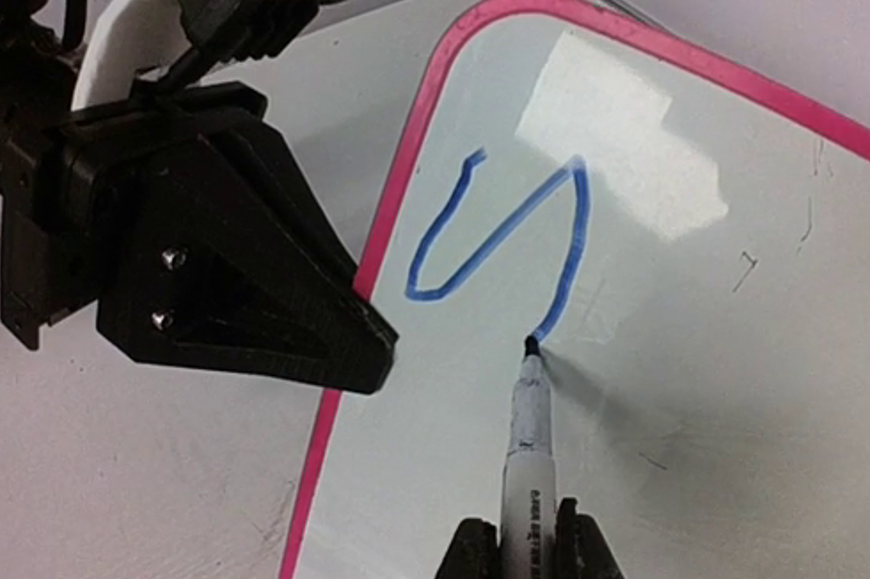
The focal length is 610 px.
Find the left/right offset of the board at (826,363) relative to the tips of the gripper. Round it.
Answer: Right 6cm.
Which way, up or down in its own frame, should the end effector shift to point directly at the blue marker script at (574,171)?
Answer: Up.
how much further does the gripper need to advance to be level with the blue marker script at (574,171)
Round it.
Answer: 6cm.
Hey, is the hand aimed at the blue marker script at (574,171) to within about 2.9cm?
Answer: No.
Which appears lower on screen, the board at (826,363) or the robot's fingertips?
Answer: The robot's fingertips.
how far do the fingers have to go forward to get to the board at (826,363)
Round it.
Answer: 3cm.
